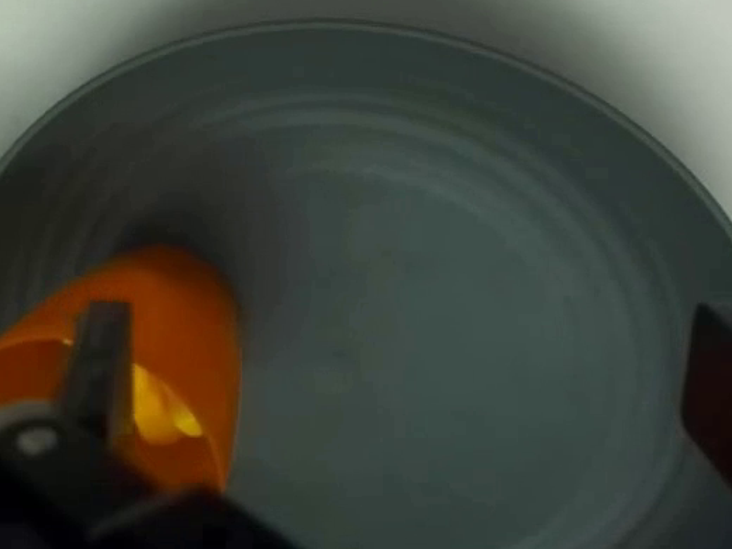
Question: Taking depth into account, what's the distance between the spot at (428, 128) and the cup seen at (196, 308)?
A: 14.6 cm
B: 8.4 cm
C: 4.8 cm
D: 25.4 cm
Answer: B

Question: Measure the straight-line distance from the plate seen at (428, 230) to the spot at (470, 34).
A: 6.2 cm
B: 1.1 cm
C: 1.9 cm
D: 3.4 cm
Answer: A

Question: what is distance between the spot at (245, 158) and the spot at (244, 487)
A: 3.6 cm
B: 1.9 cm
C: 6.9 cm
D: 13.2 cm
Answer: D

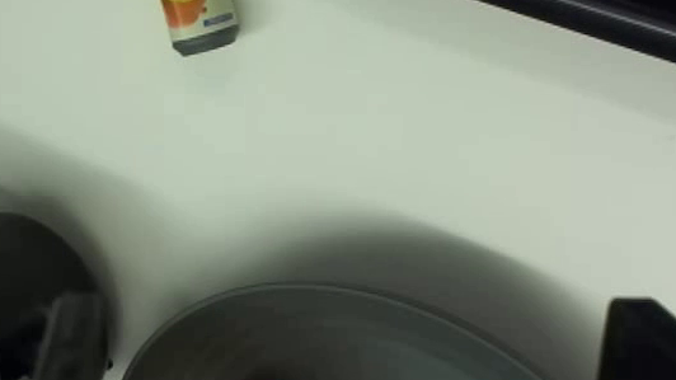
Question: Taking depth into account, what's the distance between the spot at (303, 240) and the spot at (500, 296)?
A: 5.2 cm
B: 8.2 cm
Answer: B

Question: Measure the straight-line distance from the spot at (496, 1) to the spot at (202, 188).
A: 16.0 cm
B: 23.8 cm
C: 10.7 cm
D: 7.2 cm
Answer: A

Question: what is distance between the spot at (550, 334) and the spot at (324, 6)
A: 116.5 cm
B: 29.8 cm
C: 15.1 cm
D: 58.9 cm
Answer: C

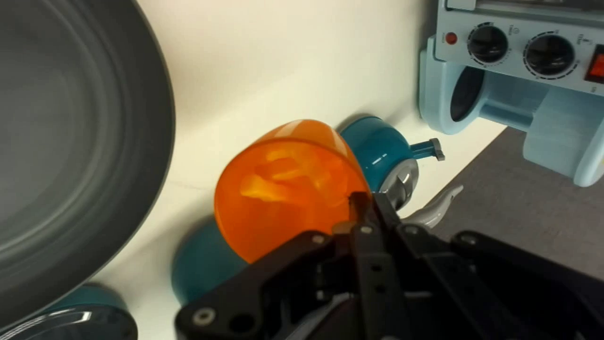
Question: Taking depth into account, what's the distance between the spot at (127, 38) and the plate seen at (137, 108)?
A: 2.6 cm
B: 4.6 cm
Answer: B

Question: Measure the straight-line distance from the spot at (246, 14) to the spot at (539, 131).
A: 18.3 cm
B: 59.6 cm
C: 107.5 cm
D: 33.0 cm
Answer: D

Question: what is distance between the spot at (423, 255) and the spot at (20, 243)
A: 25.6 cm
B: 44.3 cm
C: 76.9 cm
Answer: A

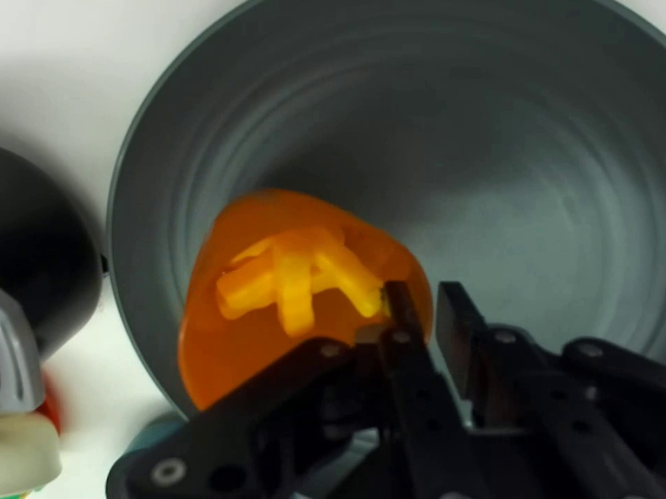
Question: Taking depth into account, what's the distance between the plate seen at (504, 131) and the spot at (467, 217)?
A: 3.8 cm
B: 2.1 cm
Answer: A

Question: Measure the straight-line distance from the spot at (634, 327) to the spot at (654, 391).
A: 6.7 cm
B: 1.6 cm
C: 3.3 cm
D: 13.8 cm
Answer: D

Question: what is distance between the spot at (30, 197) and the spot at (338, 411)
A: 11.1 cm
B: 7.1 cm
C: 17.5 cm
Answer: C

